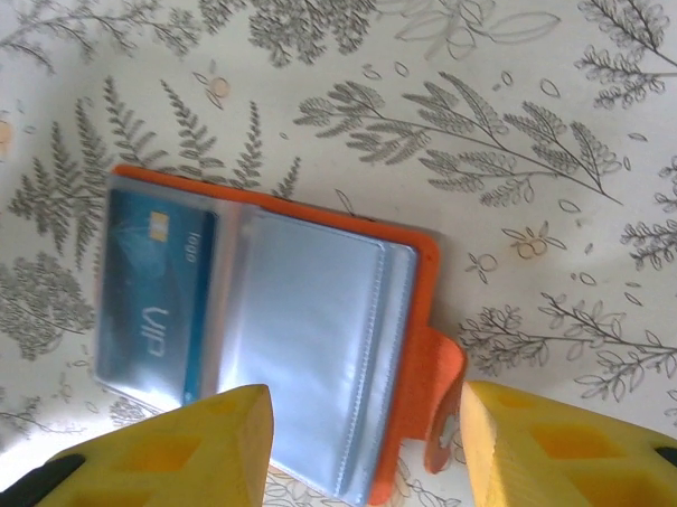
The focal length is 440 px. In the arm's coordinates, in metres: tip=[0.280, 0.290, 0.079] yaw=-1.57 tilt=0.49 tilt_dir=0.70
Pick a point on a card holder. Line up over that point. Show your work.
Card holder: pixel (408, 366)
Going straight down, the gripper lands at: (417, 335)
Error right in the image: about -0.003 m
Error up in the image: about -0.011 m
Image right, in the arm's axes = (cos(yaw), sin(yaw)) = (cos(-1.57), sin(-1.57)) = (0.001, -1.000)
Image up, in the arm's axes = (-sin(yaw), cos(yaw)) = (1.000, 0.001)
Move = error right * image right + error up * image up = -0.003 * (0.001, -1.000) + (-0.011) * (1.000, 0.001) = (-0.011, 0.003) m
Goal = tip + move = (0.280, 0.290) + (-0.011, 0.003) = (0.269, 0.293) m
Length of the move = sqrt((-0.011)^2 + 0.003^2) = 0.011 m
Already lined up (within 0.02 m)? 0.011 < 0.02, so yes
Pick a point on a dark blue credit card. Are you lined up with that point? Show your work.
Dark blue credit card: pixel (160, 238)
Going straight down, the gripper lands at: (417, 335)
Error right in the image: about -0.103 m
Error up in the image: about 0.031 m
Image right, in the arm's axes = (cos(yaw), sin(yaw)) = (cos(-1.57), sin(-1.57)) = (0.001, -1.000)
Image up, in the arm's axes = (-sin(yaw), cos(yaw)) = (1.000, 0.001)
Move = error right * image right + error up * image up = -0.103 * (0.001, -1.000) + 0.031 * (1.000, 0.001) = (0.031, 0.103) m
Goal = tip + move = (0.280, 0.290) + (0.031, 0.103) = (0.311, 0.393) m
Length of the move = sqrt(0.031^2 + 0.103^2) = 0.108 m
Lined up (within 0.02 m)? 0.108 >= 0.02, so no
